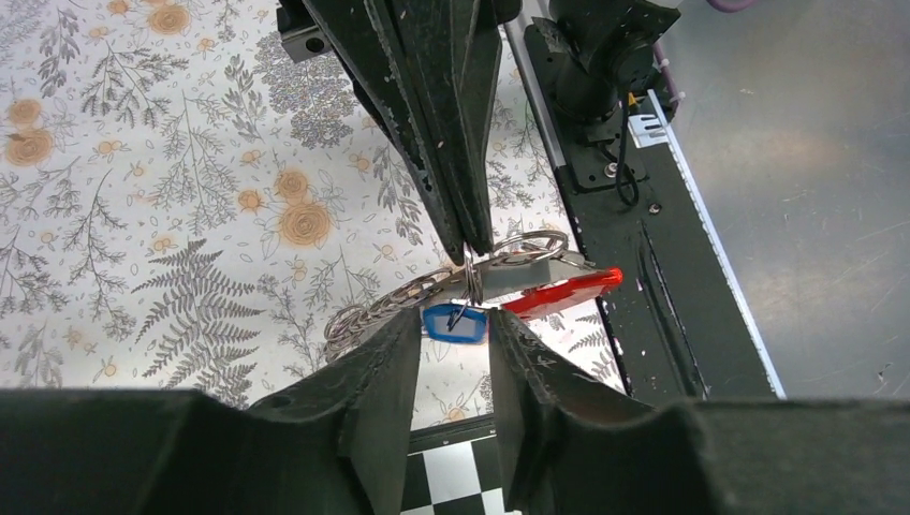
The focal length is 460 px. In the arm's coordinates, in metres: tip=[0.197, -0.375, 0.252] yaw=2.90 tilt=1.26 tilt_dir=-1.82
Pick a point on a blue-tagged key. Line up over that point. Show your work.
Blue-tagged key: at (469, 329)
Spot straight below the gripper: (450, 320)
Offset right in the picture ~ 0.005 m
Offset up in the picture ~ -0.007 m
Picture right, in the arm's axes = (cos(yaw), sin(yaw)) = (cos(2.90), sin(2.90)) = (-0.971, 0.239)
Picture up, in the arm's axes = (-sin(yaw), cos(yaw)) = (-0.239, -0.971)
Move = offset right * picture right + offset up * picture up = 0.005 * (-0.971, 0.239) + (-0.007) * (-0.239, -0.971) = (-0.003, 0.008) m
Target = tip + move = (0.197, -0.375) + (-0.003, 0.008) = (0.194, -0.367) m
Length of the move = sqrt((-0.003)**2 + 0.008**2) = 0.009 m
Lined up before moving (within 0.02 m)? 0.009 < 0.02, so yes
